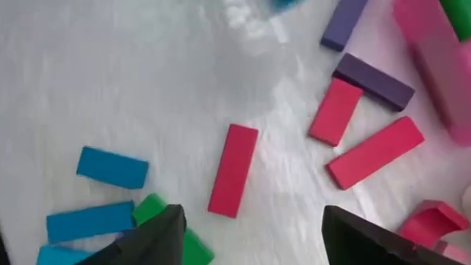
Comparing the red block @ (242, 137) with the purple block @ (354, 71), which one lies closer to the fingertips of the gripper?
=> The red block.
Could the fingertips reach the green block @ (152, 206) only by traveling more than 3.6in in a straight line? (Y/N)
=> Y.
